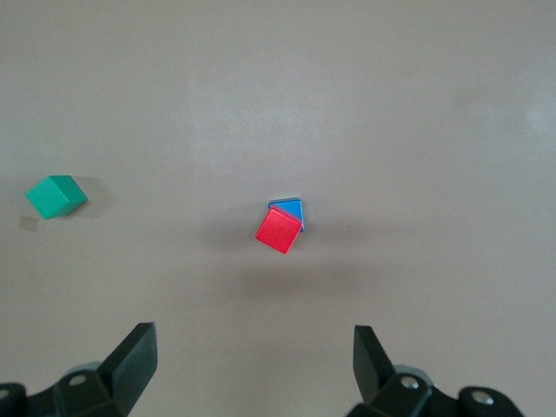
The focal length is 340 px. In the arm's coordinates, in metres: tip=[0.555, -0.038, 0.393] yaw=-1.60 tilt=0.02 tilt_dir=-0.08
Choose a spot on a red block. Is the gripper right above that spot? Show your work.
Red block: pixel (281, 228)
Going straight down, the gripper lands at: (270, 232)
Gap right in the image: about 0.015 m
Gap up in the image: about 0.006 m
Image right, in the arm's axes = (cos(yaw), sin(yaw)) = (cos(-1.60), sin(-1.60)) = (-0.029, -1.000)
Image up, in the arm's axes = (-sin(yaw), cos(yaw)) = (1.000, -0.029)
Move = gap right * image right + gap up * image up = 0.015 * (-0.029, -1.000) + 0.006 * (1.000, -0.029) = (0.006, -0.015) m
Goal = tip + move = (0.555, -0.038) + (0.006, -0.015) = (0.561, -0.053) m
Length of the move = sqrt(0.006^2 + (-0.015)^2) = 0.016 m
Lined up (within 0.02 m)? 0.016 < 0.02, so yes
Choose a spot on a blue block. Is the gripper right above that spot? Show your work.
Blue block: pixel (292, 206)
Going straight down, the gripper lands at: (270, 232)
Gap right in the image: about 0.032 m
Gap up in the image: about 0.032 m
Image right, in the arm's axes = (cos(yaw), sin(yaw)) = (cos(-1.60), sin(-1.60)) = (-0.029, -1.000)
Image up, in the arm's axes = (-sin(yaw), cos(yaw)) = (1.000, -0.029)
Move = gap right * image right + gap up * image up = 0.032 * (-0.029, -1.000) + 0.032 * (1.000, -0.029) = (0.031, -0.033) m
Goal = tip + move = (0.555, -0.038) + (0.031, -0.033) = (0.586, -0.071) m
Length of the move = sqrt(0.031^2 + (-0.033)^2) = 0.045 m
Lined up (within 0.02 m)? 0.045 >= 0.02, so no
